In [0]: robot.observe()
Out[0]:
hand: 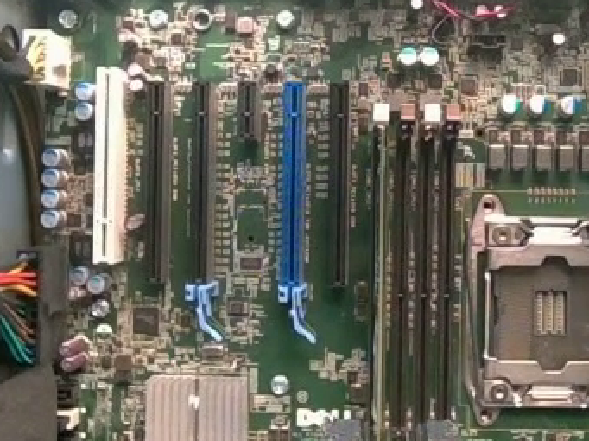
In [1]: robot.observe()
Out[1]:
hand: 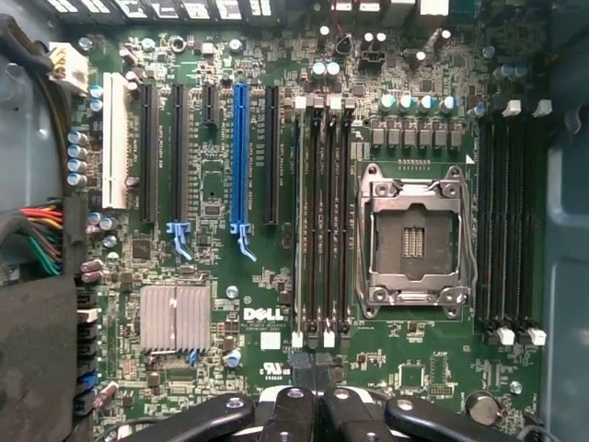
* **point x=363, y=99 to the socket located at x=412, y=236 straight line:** 4 inches
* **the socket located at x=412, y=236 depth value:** 10 inches
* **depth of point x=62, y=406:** 8 inches
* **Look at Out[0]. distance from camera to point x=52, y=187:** 13 inches
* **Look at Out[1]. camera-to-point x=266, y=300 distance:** 10 inches
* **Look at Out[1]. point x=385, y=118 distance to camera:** 10 inches
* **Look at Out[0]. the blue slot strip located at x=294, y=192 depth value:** 12 inches
